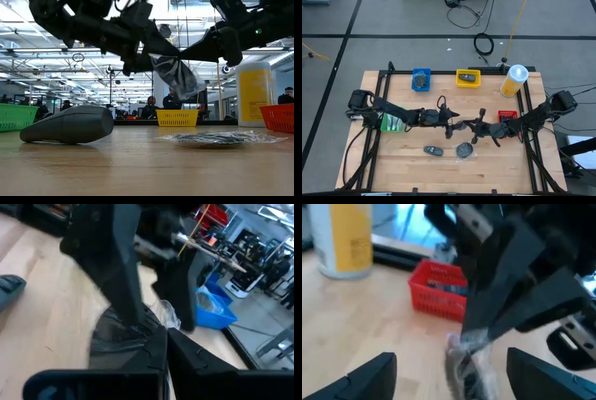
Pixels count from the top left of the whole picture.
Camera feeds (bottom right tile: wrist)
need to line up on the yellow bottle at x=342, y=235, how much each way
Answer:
169 mm to the left and 63 mm up.
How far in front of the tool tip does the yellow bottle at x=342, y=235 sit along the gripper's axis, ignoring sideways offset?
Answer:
Roughly 313 mm.
